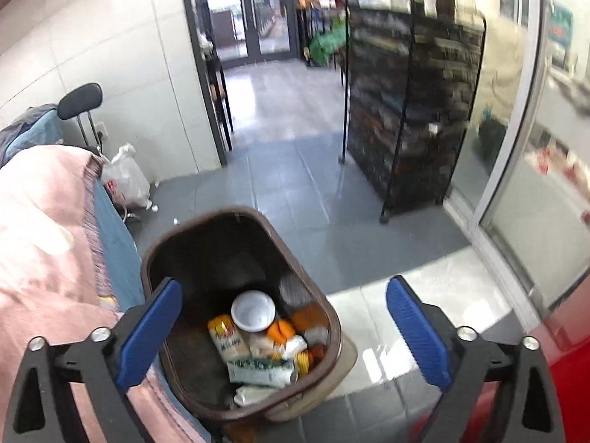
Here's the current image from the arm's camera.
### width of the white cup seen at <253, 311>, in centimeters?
9.6 cm or so.

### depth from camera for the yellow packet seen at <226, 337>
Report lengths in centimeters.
47.8 cm or so.

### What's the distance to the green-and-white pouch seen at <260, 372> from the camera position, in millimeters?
About 389 mm from the camera.

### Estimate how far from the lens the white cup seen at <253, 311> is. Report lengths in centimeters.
About 53.0 cm.

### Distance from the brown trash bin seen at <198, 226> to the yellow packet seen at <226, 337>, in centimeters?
Looks like 24.4 cm.

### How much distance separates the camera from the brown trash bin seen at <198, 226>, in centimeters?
Approximately 40.6 cm.

